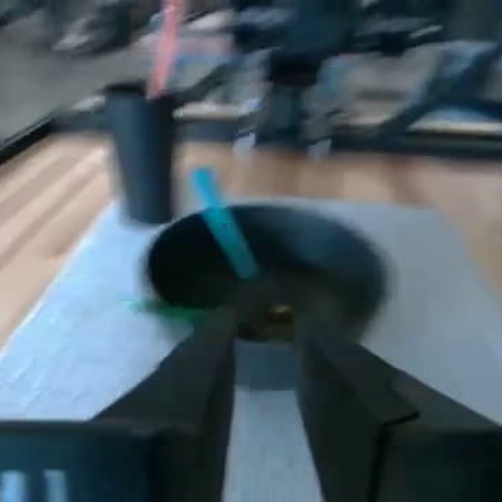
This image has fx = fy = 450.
Operator: If each half of the frame held a separate inventory, which half's inventory, right or left, would contain the dark cup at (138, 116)?
Robot: left
Operator: Moving sideways at a steady speed, the dark cup would exit the picture quickest by heading which way, right or left?
Robot: left
